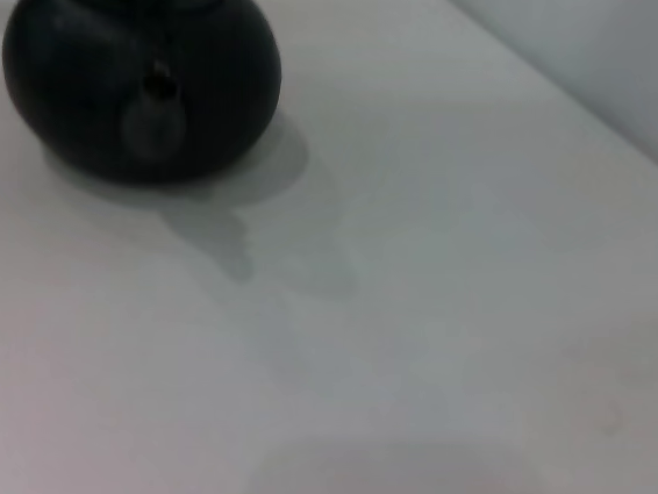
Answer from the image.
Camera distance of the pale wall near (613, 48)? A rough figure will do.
roughly 0.45 m

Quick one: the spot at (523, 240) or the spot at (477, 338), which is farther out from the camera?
the spot at (523, 240)

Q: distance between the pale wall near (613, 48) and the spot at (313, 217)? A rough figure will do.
roughly 0.24 m

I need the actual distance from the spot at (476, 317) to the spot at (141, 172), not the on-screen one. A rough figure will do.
roughly 0.16 m

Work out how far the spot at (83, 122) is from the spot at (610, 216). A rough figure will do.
roughly 0.27 m

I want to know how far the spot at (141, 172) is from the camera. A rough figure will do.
roughly 0.32 m

